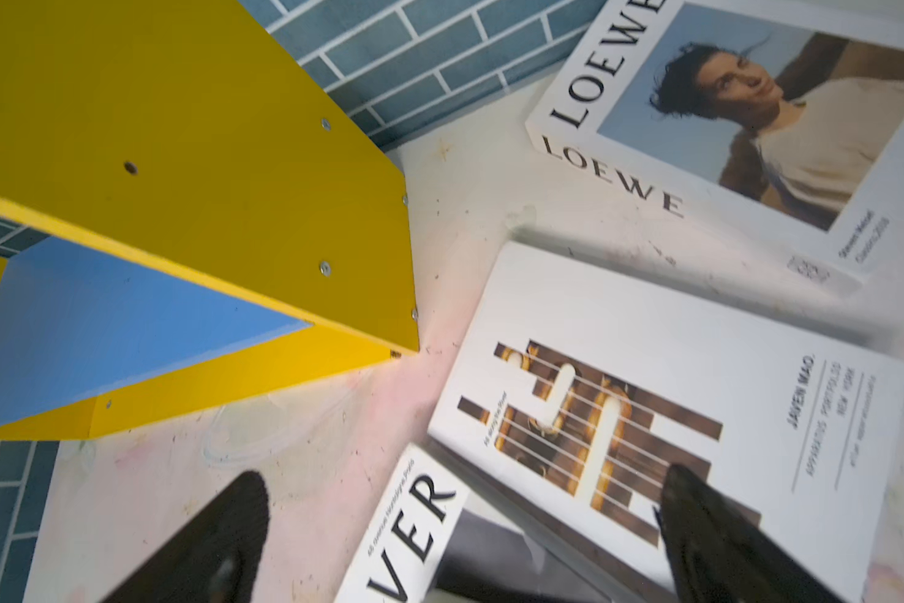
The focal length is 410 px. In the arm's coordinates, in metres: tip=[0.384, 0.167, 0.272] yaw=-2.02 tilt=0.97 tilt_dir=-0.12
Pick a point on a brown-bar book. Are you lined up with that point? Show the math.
Brown-bar book: pixel (621, 377)
Spot straight below the gripper: (601, 466)
Gap right in the picture ≈ 0.022 m
Gap up in the picture ≈ 0.055 m
Picture right, in the arm's axes = (cos(yaw), sin(yaw)) = (cos(-2.02), sin(-2.02)) = (-0.434, -0.901)
Picture up, in the arm's axes = (-sin(yaw), cos(yaw)) = (0.901, -0.434)
Move = gap right * picture right + gap up * picture up = 0.022 * (-0.434, -0.901) + 0.055 * (0.901, -0.434) = (0.040, -0.044) m
New position = tip + move = (0.384, 0.167) + (0.040, -0.044) = (0.424, 0.123) m
Length of the move = sqrt(0.040^2 + (-0.044)^2) = 0.059 m
Lined up (within 0.02 m)? 0.059 >= 0.02, so no
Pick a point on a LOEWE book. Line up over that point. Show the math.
LOEWE book: pixel (749, 116)
Spot straight below the gripper: (601, 466)
Gap right in the picture ≈ 0.144 m
Gap up in the picture ≈ 0.224 m
Picture right, in the arm's axes = (cos(yaw), sin(yaw)) = (cos(-2.02), sin(-2.02)) = (-0.434, -0.901)
Picture up, in the arm's axes = (-sin(yaw), cos(yaw)) = (0.901, -0.434)
Move = gap right * picture right + gap up * picture up = 0.144 * (-0.434, -0.901) + 0.224 * (0.901, -0.434) = (0.139, -0.227) m
New position = tip + move = (0.384, 0.167) + (0.139, -0.227) = (0.523, -0.060) m
Length of the move = sqrt(0.139^2 + (-0.227)^2) = 0.266 m
Lined up before moving (within 0.02 m)? 0.266 >= 0.02, so no
